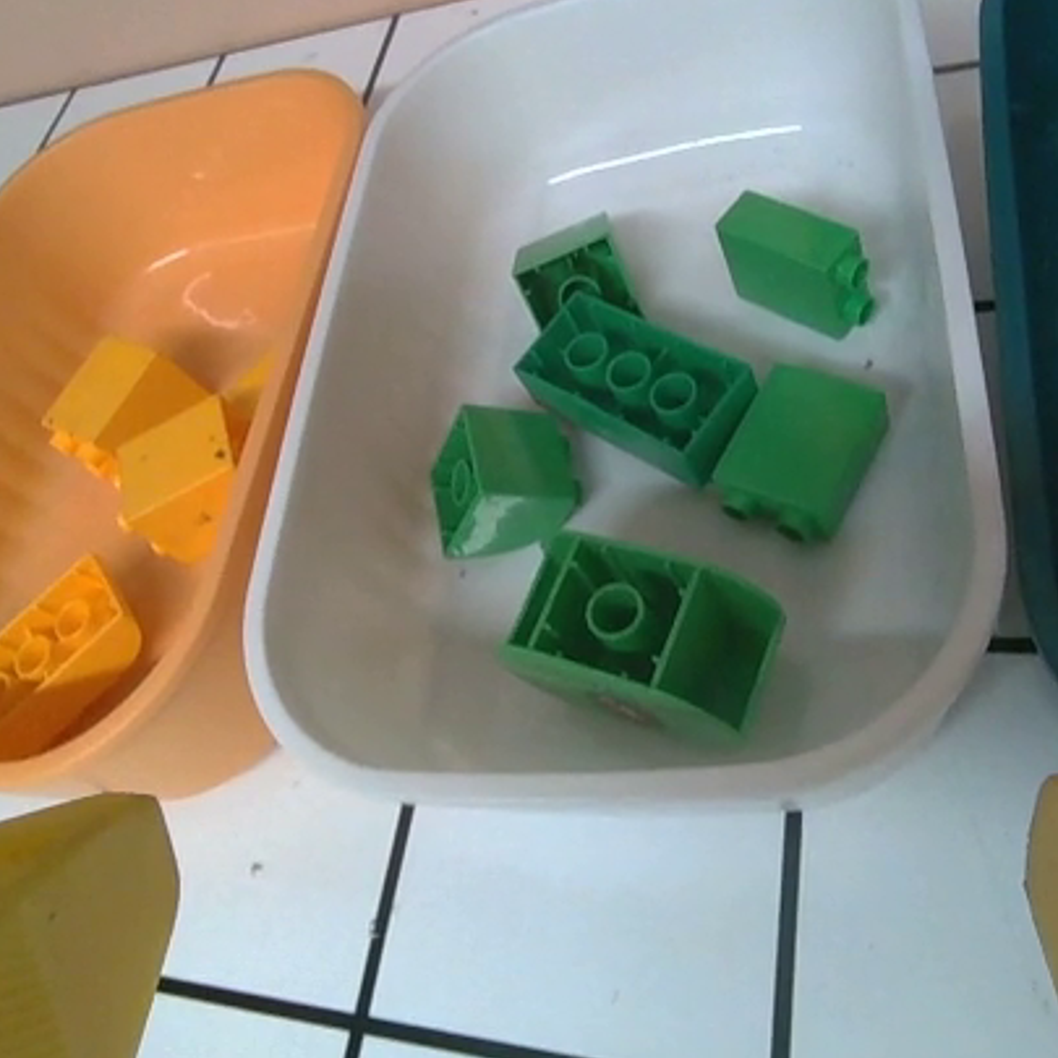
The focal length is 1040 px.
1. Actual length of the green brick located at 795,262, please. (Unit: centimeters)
It measures roughly 4.4 centimeters.
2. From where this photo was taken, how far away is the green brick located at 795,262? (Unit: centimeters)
The depth is 27.5 centimeters.
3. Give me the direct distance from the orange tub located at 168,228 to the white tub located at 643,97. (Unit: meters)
0.198 meters or so.
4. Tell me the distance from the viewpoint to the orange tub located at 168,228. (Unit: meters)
Maybe 0.408 meters.
